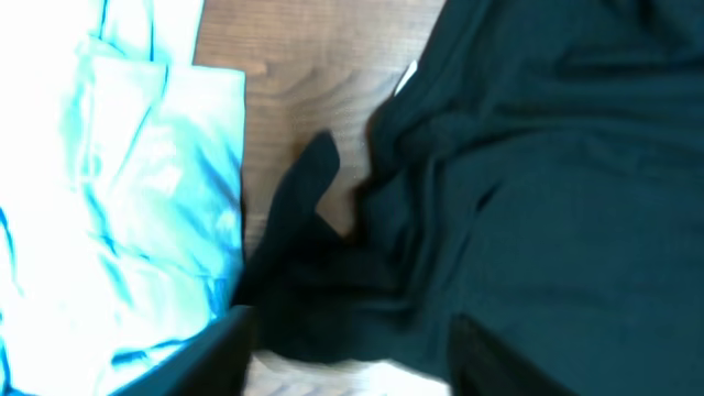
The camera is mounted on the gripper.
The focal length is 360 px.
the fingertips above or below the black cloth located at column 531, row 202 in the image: Below.
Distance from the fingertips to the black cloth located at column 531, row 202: 243 mm.
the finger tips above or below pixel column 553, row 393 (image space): Above.
